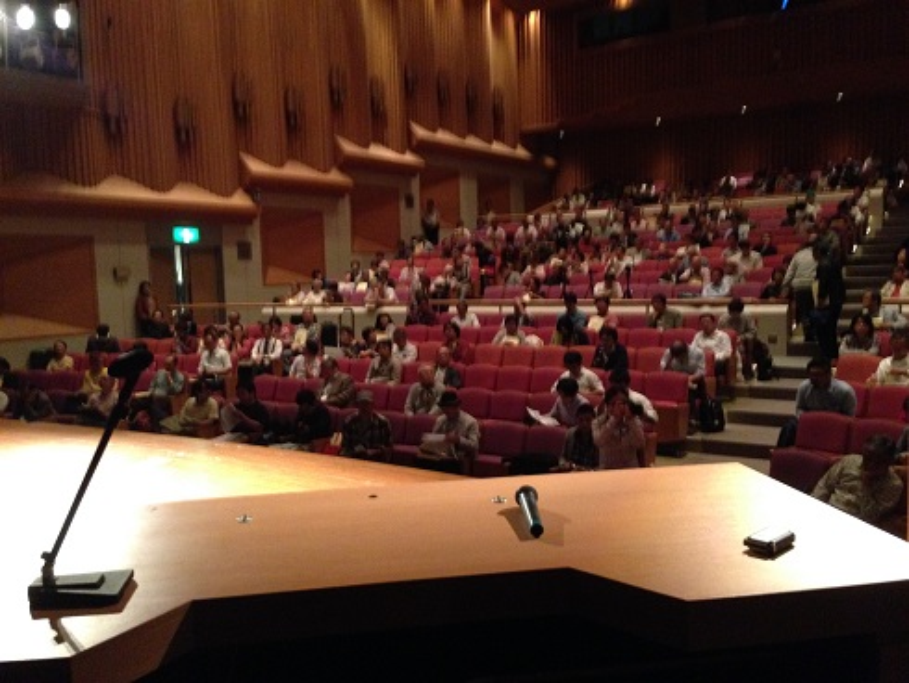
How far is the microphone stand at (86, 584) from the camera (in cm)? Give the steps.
Endpoints: (147, 347), (52, 610)
Physical size ≈ 42.3 cm
Size in the image = √((147 − 52)² + (610 − 347)²) = 280 px
Focal length ≈ 870 px
Depth = focal length × physical size ÷ size in the image = 870 × 42.3 ÷ 280 = 131.4 cm
